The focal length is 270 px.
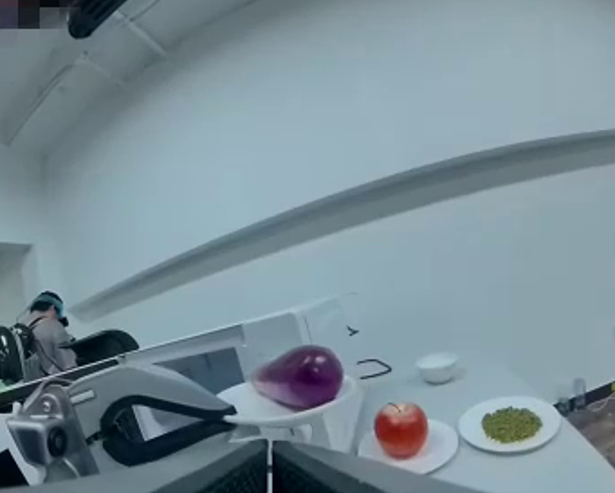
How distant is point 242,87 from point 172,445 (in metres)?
1.856

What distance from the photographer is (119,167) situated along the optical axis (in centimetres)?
177.5

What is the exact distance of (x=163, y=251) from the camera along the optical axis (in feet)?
5.266

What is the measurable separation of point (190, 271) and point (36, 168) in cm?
211.2

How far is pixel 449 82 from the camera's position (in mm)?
1338

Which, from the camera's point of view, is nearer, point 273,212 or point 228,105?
point 273,212

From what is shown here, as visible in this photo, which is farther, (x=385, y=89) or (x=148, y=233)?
(x=148, y=233)

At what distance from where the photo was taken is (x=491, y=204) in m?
1.348

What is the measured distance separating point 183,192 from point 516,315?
6.610 ft

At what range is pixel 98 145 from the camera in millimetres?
1872

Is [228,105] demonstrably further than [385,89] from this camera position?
Yes

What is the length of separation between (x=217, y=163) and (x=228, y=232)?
1.391 ft

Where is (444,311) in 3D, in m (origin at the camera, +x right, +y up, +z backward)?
(0.720, -0.311, -1.335)

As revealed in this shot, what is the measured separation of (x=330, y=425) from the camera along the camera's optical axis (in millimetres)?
308

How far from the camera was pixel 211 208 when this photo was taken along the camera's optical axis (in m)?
1.550

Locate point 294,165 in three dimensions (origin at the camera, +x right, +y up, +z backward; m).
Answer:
(-0.062, 0.431, -1.464)

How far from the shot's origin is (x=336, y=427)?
325mm
